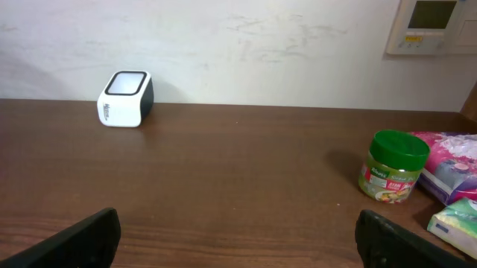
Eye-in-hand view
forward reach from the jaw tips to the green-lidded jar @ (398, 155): 18.7cm
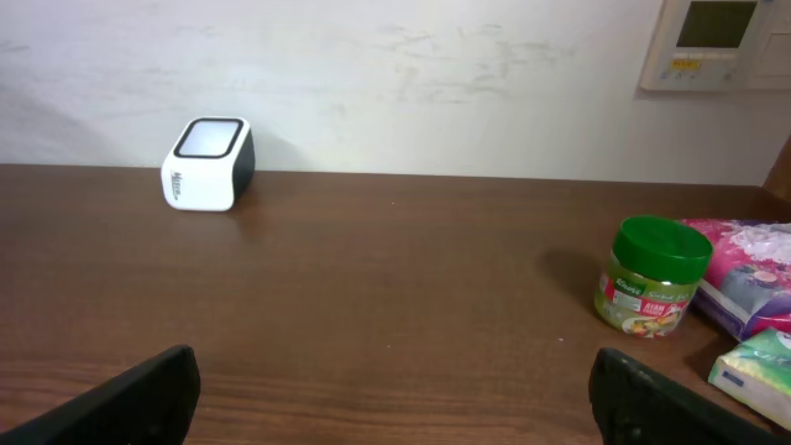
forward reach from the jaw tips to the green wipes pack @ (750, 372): 13.3cm
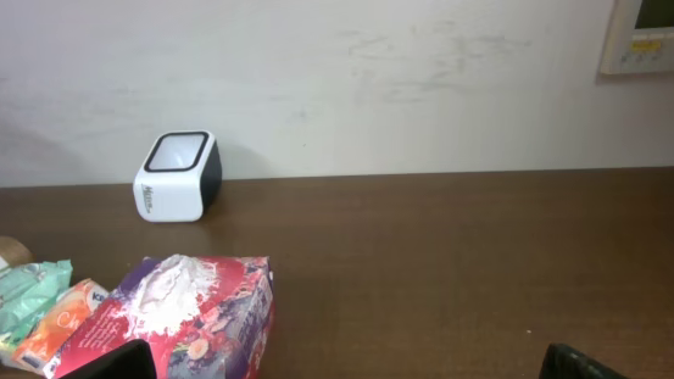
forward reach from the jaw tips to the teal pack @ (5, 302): 20.0cm
